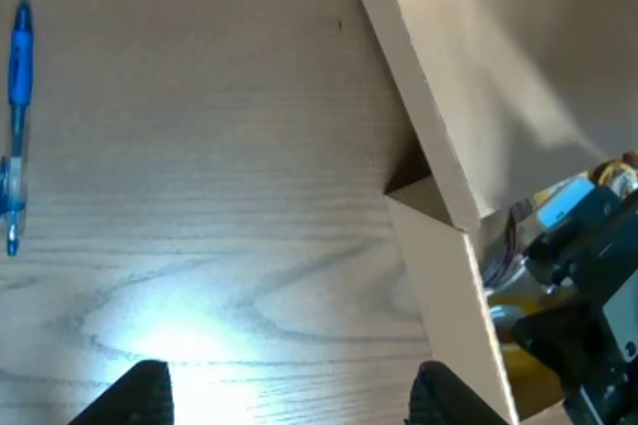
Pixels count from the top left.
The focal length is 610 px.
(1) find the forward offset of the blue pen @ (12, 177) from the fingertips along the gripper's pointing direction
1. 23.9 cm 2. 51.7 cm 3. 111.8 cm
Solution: 1
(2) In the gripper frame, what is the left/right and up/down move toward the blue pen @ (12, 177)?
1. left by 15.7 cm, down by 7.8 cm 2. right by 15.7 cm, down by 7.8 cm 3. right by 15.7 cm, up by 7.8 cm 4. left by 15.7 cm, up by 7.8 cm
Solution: 1
